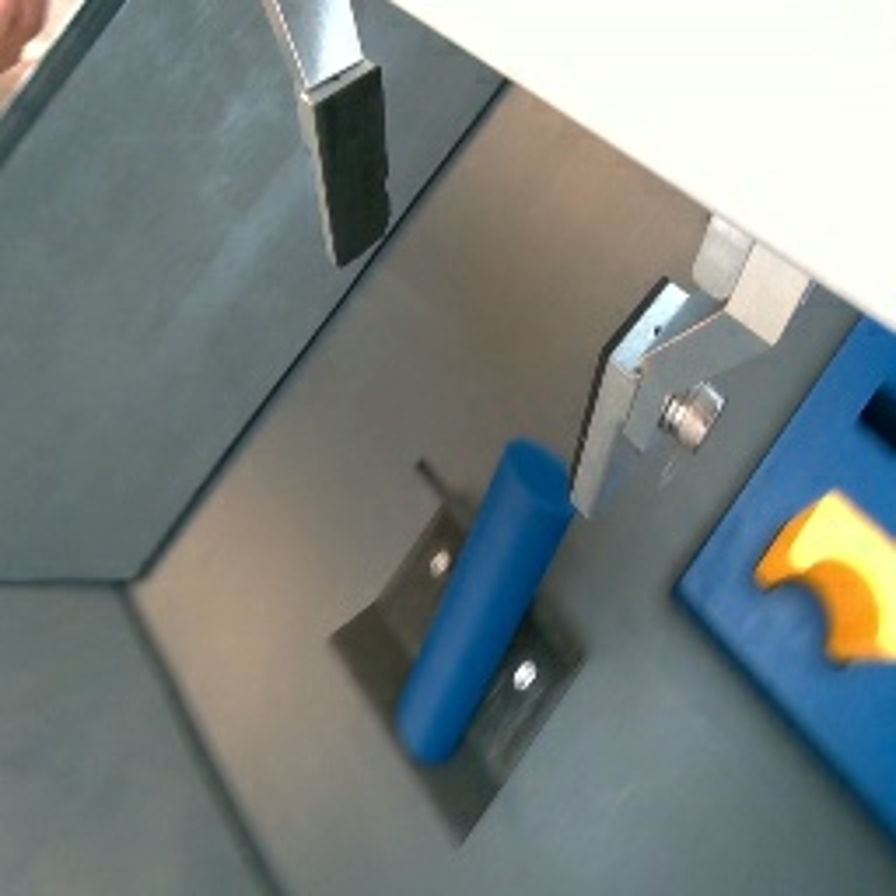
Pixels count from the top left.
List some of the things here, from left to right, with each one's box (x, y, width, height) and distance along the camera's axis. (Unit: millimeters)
1. black metal bracket: [332, 500, 252, 340]; 354 mm
2. blue cylinder: [396, 441, 178, 322]; 244 mm
3. blue board: [676, 322, 220, 514]; 279 mm
4. yellow plastic part: [756, 490, 140, 172]; 227 mm

